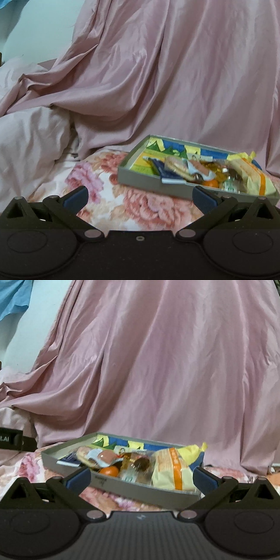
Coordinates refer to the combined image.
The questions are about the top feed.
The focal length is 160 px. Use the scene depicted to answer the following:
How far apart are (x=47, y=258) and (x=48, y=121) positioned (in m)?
0.35

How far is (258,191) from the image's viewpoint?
24.3 centimetres

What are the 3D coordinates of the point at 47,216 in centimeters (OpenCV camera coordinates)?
(-5.4, 4.4, 7.5)

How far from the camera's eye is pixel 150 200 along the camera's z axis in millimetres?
306

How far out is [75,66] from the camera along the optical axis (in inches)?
18.50

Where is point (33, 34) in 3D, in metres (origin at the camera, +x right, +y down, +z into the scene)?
(-0.663, -0.678, 0.681)

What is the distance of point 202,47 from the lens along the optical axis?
0.51m

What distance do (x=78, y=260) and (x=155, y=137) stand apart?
0.48 m

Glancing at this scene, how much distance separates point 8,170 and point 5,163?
14mm

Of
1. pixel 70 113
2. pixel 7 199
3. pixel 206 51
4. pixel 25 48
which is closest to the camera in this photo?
pixel 7 199

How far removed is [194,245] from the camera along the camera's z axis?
5.0cm

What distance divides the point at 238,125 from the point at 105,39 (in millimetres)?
561

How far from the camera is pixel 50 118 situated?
1.103 ft

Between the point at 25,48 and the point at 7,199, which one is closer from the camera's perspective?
the point at 7,199

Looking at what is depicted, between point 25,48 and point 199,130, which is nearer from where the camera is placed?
point 199,130

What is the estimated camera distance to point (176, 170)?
28.5 cm

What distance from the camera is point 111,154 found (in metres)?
0.41
